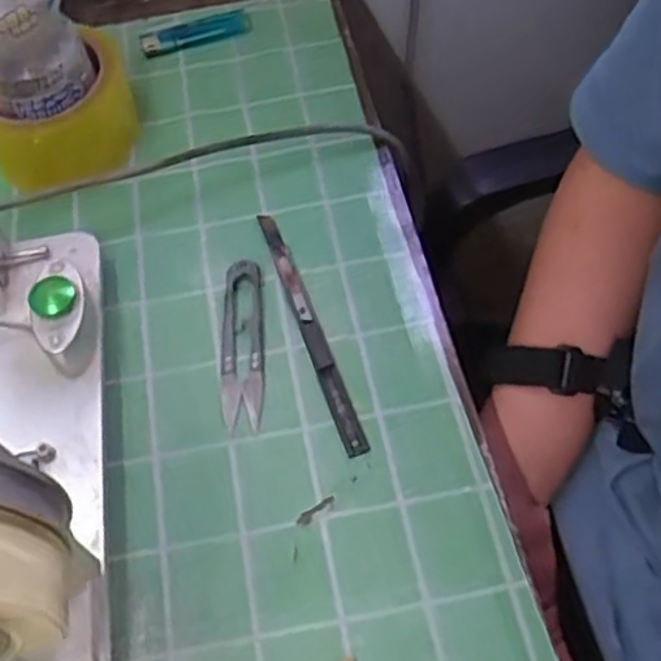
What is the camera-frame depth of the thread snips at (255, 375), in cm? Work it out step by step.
Edges: (253, 261), (253, 431)
True size parallel to the image plane: about 9.2 cm
Apparent size = 431 - 261 = 170 px
Focal length: about 790 px
Distance = focal length * true size / apparent size = 790 * 9.2 / 170 = 42.8 cm
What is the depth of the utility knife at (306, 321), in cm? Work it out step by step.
Edges: (264, 214), (360, 456)
True size parallel to the image plane: about 14.1 cm
Apparent size = sqrt((360 - 264)^2 + (456 - 214)^2) = 260 px
Distance = focal length * true size / apparent size = 790 * 14.1 / 260 = 42.8 cm
